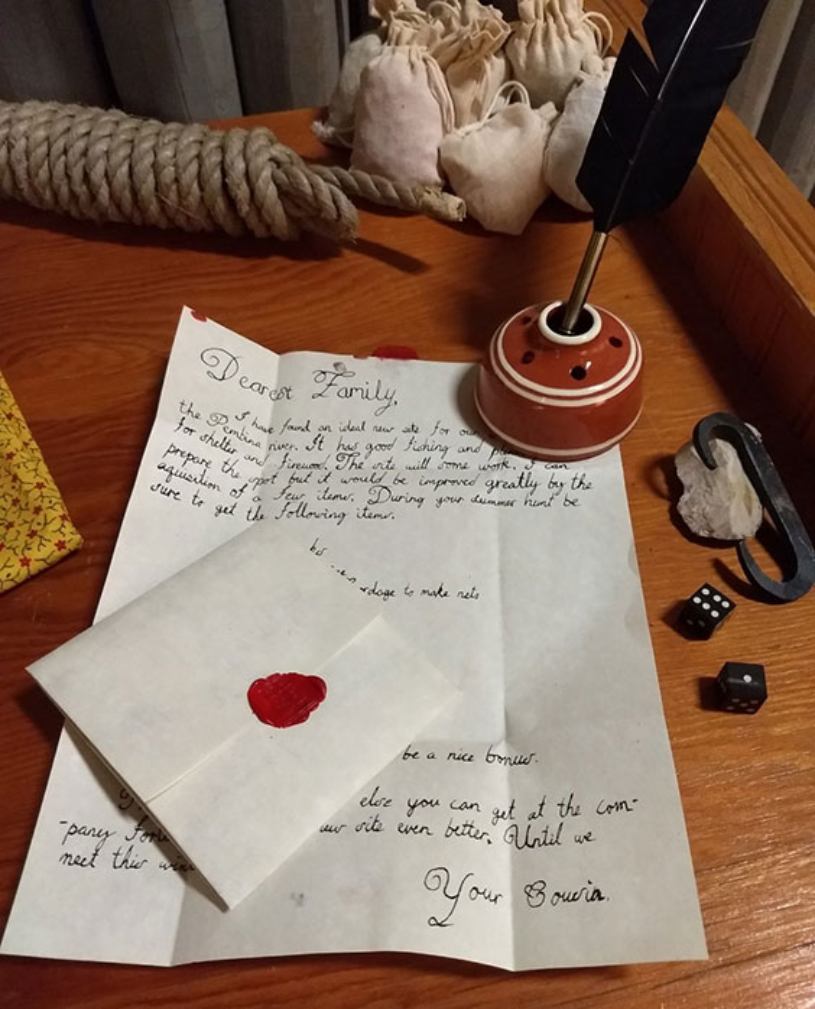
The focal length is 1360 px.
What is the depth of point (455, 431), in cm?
62.5
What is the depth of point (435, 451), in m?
0.617
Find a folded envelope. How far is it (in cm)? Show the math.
Position in the image: (244, 701)
Edge pixels: (77, 724), (438, 672)
Size in the image = √((438 − 77)² + (724 − 672)²) = 365 px
True size ≈ 14.2 cm
Distance = focal length × true size ÷ size in the image = 1360 × 14.2 ÷ 365 = 52.9 cm
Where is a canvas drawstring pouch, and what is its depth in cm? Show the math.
Position in the image: (402, 112)
Edge pixels: (399, 181), (406, 22)
Size in the image = √((406 − 399)² + (181 − 22)²) = 159 px
True size ≈ 8.0 cm
Distance = focal length × true size ÷ size in the image = 1360 × 8.0 ÷ 159 = 68.4 cm
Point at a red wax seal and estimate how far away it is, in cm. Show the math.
Position in the image: (285, 698)
Edge pixels: (249, 704), (327, 691)
Size in the image = √((327 − 249)² + (704 − 691)²) = 79 px
True size ≈ 3.1 cm
Distance = focal length × true size ÷ size in the image = 1360 × 3.1 ÷ 79 = 53.4 cm
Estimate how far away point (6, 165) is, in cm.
67.7
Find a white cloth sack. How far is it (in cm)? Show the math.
Position in the image: (500, 162)
Edge pixels: (487, 229), (516, 81)
Size in the image = √((516 − 487)² + (229 − 81)²) = 151 px
True size ≈ 7.5 cm
Distance = focal length × true size ÷ size in the image = 1360 × 7.5 ÷ 151 = 67.5 cm
